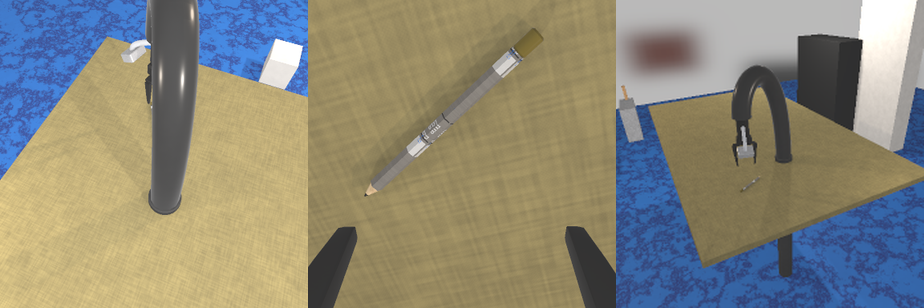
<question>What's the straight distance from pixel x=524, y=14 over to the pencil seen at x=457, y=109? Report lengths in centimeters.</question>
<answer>5.8 cm.</answer>
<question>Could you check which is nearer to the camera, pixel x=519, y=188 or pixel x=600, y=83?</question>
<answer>Pixel x=600, y=83.</answer>
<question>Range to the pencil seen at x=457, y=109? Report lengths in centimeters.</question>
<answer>20.0 cm.</answer>
